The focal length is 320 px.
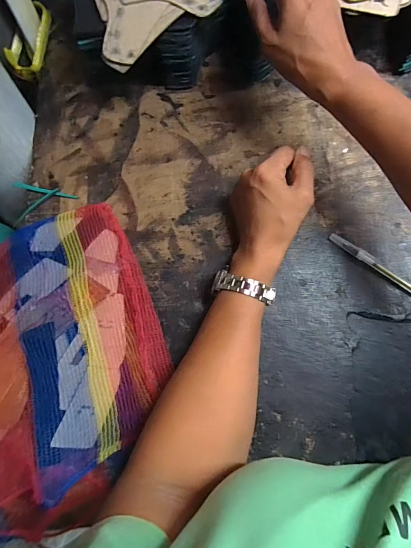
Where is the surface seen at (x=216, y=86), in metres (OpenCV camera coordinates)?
(0.014, -0.241, 0.390)

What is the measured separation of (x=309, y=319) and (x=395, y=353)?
0.089 metres

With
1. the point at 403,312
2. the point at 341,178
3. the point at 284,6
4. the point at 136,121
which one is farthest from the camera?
the point at 136,121

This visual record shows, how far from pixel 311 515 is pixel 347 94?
0.282 metres

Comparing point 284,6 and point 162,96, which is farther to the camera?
point 162,96

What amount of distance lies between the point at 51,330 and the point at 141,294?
3.54 inches

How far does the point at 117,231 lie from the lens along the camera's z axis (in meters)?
0.352

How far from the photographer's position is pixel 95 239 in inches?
13.89

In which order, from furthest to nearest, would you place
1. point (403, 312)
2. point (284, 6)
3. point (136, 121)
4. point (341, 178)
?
point (136, 121) > point (341, 178) > point (403, 312) > point (284, 6)

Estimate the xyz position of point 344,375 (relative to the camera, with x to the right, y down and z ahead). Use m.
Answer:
(0.137, 0.098, 0.321)

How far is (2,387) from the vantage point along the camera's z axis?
1.100ft

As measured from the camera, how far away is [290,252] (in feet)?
1.145

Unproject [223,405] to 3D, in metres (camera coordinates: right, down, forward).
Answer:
(0.016, 0.103, 0.274)

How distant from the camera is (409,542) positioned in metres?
0.164

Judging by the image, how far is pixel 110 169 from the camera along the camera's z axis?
1.255 feet

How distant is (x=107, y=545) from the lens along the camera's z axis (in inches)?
8.15

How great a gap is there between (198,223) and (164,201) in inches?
1.89

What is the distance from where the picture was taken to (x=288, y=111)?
37.6 centimetres

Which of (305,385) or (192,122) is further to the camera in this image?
(192,122)

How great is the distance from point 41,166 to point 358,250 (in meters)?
0.376

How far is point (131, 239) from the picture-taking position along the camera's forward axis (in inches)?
14.43

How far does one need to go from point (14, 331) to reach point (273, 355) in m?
0.254

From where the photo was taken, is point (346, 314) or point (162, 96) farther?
point (162, 96)
